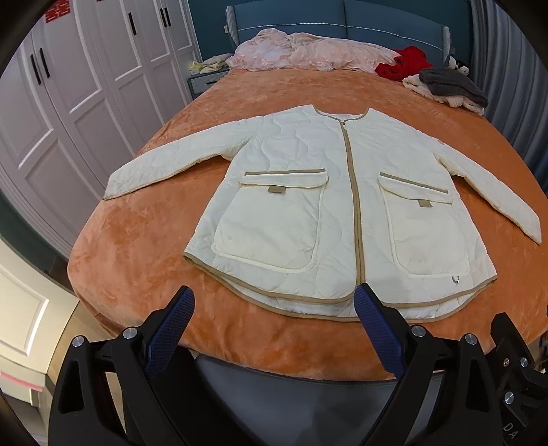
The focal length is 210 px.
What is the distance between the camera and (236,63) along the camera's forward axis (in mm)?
1150

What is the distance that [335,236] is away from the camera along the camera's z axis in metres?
0.298

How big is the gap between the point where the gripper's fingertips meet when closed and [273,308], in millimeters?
143

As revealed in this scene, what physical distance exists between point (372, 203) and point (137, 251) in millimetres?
427

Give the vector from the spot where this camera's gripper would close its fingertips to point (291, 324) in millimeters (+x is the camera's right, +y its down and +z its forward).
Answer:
(21, 84, 121)

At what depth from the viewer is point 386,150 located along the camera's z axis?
41.2 centimetres

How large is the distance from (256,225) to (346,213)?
0.141 metres

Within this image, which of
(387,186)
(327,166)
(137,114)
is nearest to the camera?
(387,186)

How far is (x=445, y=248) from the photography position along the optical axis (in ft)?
0.828

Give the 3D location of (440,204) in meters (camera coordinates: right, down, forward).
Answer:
(0.302, -0.047, 0.301)

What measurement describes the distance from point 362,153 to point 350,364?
1.310 ft

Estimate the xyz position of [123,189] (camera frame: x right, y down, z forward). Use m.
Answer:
(-0.400, -0.108, 0.447)

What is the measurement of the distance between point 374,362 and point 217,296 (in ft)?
0.757

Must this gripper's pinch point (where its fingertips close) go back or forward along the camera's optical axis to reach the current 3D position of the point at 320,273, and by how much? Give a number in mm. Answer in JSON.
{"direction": "forward", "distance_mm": 133}

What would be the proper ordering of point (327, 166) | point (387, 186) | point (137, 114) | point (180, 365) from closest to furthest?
point (180, 365)
point (387, 186)
point (327, 166)
point (137, 114)

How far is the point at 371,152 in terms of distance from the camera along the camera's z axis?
413 millimetres

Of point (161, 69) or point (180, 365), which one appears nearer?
point (180, 365)

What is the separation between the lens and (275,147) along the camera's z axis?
1.464 feet

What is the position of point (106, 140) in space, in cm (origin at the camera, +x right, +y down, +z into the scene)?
(-99.5, -52.6, 86.7)

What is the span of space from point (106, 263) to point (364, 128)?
2.246ft

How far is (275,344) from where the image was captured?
0.240 meters

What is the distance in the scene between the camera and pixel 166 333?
0.077 metres

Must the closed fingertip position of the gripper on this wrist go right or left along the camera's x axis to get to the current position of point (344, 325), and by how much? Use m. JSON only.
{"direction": "right", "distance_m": 0.089}

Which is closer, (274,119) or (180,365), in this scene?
(180,365)

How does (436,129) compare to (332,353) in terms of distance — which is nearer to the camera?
(332,353)

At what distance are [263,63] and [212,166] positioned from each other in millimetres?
1097

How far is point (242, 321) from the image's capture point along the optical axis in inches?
10.20
